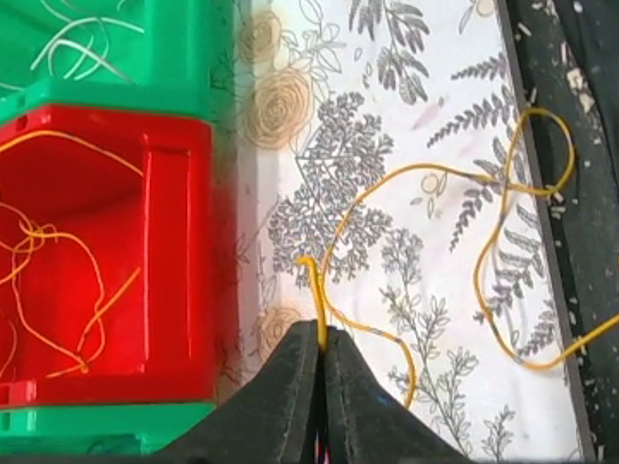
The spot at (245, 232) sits 309 millimetres from the camera.
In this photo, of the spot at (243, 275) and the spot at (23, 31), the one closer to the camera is the spot at (243, 275).
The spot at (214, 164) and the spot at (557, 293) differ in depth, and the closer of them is the spot at (557, 293).
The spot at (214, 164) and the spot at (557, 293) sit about 153 millimetres from each other.
